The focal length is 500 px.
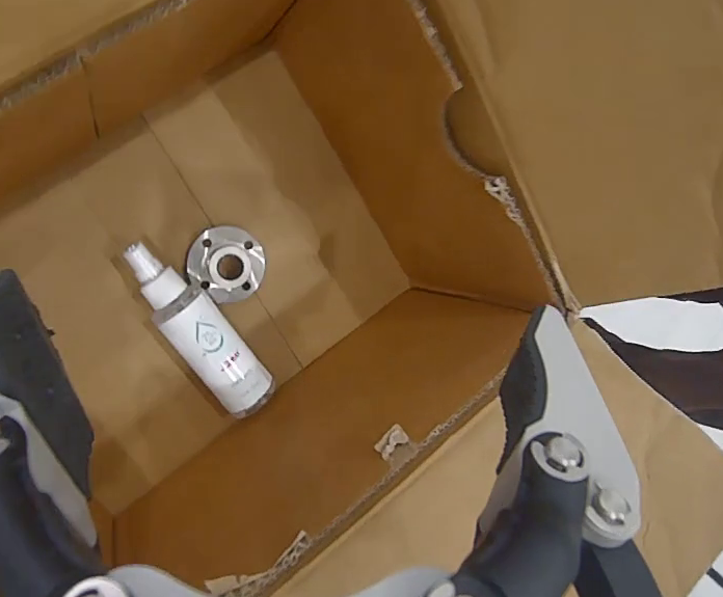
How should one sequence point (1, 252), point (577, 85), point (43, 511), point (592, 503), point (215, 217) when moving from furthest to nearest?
point (215, 217), point (1, 252), point (577, 85), point (592, 503), point (43, 511)

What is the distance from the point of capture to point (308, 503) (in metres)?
0.26

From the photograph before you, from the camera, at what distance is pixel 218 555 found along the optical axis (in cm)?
26.1

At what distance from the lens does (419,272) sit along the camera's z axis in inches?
15.70

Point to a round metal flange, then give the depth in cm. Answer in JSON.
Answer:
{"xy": [228, 262], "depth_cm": 34.6}

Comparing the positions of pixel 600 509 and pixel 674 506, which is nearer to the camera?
pixel 600 509

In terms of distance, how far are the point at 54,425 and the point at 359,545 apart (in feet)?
0.60

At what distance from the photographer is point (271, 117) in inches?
13.89

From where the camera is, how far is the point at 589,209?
25.6cm

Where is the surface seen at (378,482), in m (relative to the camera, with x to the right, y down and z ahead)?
(0.008, 0.092, 0.253)

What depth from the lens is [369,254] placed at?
40.5cm

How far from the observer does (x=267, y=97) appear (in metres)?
0.35

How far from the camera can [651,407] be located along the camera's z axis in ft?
0.92

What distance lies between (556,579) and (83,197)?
12.89 inches

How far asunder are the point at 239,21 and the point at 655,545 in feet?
1.09

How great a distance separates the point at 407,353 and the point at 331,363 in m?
0.07

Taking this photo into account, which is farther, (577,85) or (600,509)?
(577,85)

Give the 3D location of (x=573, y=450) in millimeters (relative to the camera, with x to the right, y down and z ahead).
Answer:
(37, 26, 92)

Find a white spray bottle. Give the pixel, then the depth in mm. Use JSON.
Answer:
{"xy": [206, 344], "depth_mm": 319}
